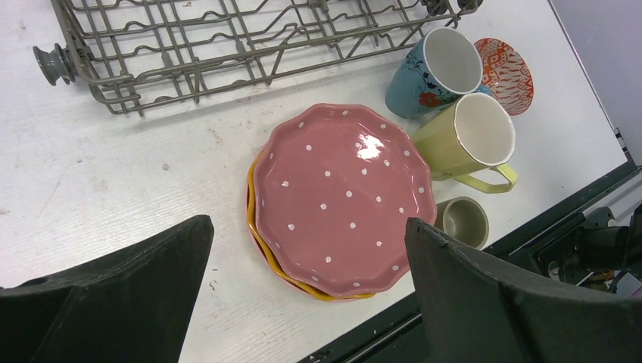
State the distance between the gripper fingertips and the dish rack near <157, 52>. Roughly is fine. Say it as you would aloud.
Thirty-one centimetres
how much further forward from fingertips to the blue mug near <418, 90>
Roughly is fine. Say it as you would aloud.
Twenty-four centimetres
how much further forward from fingertips to the yellow mug near <449, 144>
Roughly is fine. Say it as you would aloud.
Seventeen centimetres
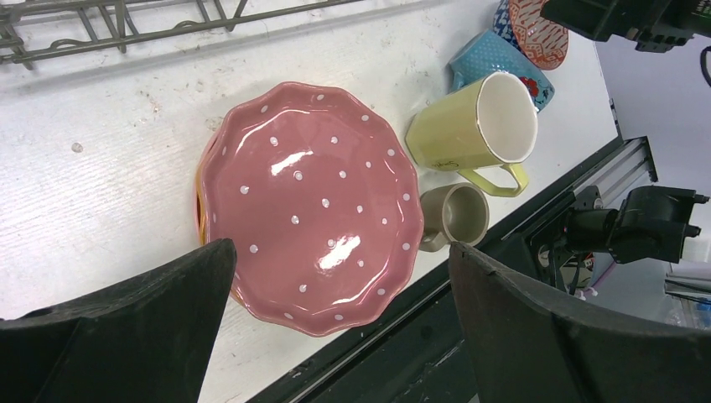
State the distance between the gripper fingertips and the dish rack near <18, 54>. Roughly is fine. Say it as you would aloud.
Twenty-six centimetres
how much further forward from fingertips to the pink plate near <309, 176>
Roughly is fine. Say it as you would aloud.
Twelve centimetres
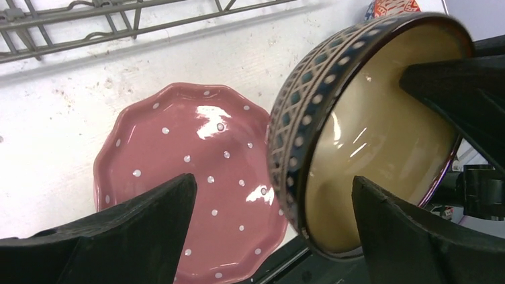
State the distance between the gripper fingertips and the pink dotted plate near <193, 130>. Roughly is fine. Say it as you would aloud.
Seventeen centimetres
how much further forward from fingertips to the dish rack near <20, 19>
Roughly is fine. Say it as you would aloud.
Seventeen centimetres
